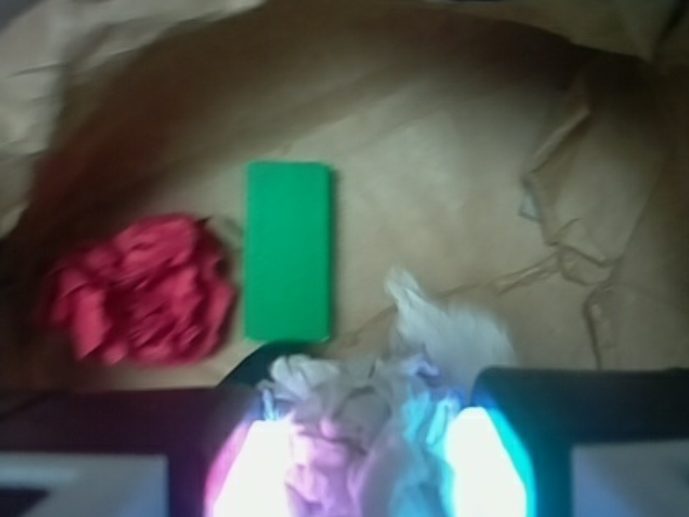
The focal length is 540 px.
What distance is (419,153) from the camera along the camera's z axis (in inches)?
7.38

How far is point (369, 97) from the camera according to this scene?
0.184 m

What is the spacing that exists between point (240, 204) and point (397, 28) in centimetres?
7.9

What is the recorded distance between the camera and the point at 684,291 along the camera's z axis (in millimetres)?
181

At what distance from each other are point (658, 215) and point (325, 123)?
0.389 feet

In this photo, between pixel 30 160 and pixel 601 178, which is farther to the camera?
pixel 601 178

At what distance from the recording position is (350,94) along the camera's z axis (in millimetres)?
183

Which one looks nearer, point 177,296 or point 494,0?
point 494,0

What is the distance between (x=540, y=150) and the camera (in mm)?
182

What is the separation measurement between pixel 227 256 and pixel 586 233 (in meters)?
0.124

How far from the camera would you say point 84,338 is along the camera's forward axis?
157 mm

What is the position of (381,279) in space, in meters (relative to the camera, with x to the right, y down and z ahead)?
(0.013, 0.007, 0.189)

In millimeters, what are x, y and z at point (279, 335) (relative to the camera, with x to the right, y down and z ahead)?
(-21, 25, 180)

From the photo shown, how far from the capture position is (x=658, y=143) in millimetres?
177

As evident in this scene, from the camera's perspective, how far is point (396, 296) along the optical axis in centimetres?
18.3

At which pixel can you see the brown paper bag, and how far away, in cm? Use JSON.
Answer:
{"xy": [335, 73], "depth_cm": 18.0}

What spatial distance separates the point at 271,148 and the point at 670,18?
124 mm

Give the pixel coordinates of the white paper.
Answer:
(361,476)
